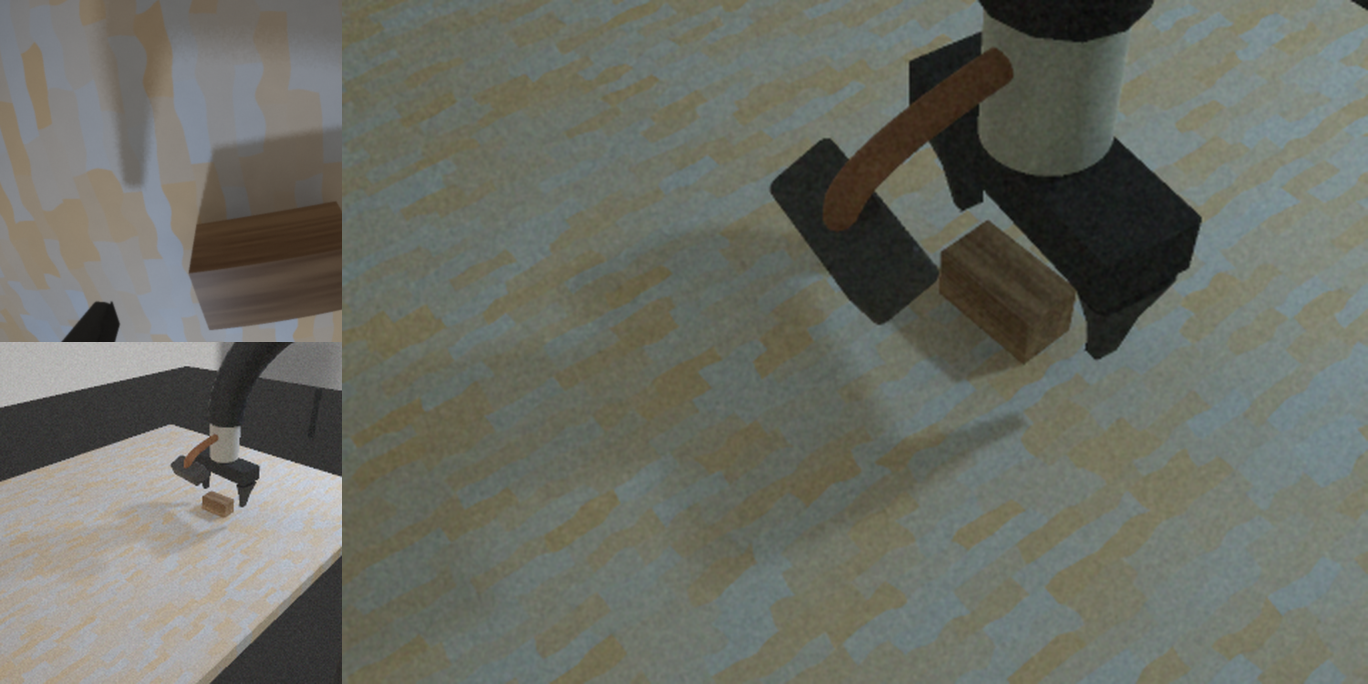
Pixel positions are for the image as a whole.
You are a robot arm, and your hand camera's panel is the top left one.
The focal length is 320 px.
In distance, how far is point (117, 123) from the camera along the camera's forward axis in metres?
0.120

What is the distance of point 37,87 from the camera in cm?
11.9

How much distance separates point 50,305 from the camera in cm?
17.0

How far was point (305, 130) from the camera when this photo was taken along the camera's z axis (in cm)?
10.8

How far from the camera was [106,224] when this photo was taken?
5.48 inches

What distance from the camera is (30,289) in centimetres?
16.8

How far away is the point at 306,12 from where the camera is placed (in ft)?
0.303

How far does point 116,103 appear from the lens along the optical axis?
0.117 meters

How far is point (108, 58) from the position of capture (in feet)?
0.363
